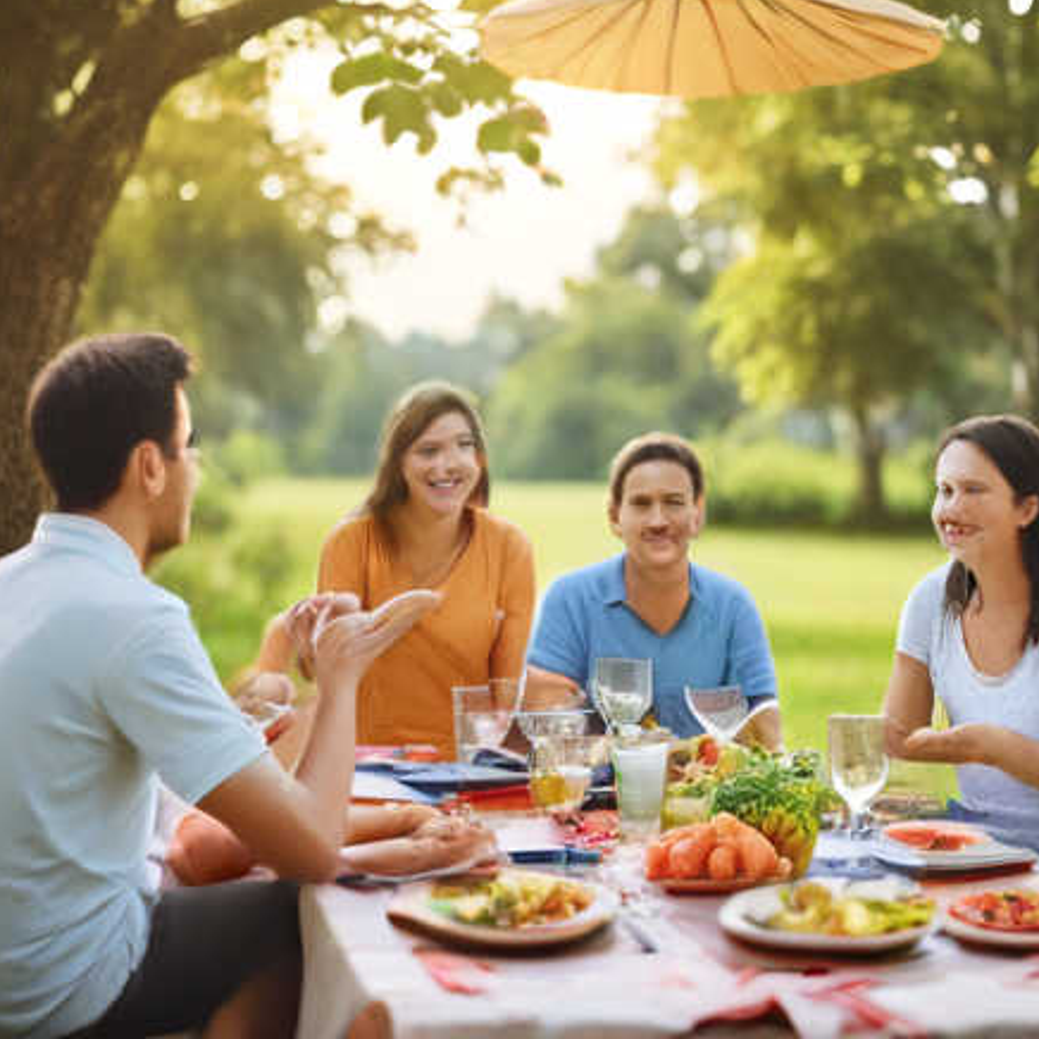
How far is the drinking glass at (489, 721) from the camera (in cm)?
286.7
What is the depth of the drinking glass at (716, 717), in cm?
285.7
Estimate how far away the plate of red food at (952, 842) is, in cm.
252.5
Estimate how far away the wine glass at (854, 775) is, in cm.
252.7
